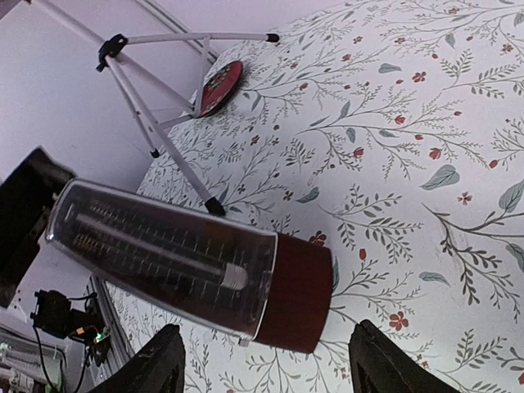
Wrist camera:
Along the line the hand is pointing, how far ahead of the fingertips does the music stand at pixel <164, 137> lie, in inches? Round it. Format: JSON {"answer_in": 11}
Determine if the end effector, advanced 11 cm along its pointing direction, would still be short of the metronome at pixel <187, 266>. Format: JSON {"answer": false}
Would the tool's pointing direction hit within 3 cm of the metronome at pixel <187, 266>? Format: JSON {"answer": false}
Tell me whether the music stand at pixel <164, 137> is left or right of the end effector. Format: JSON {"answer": "left"}
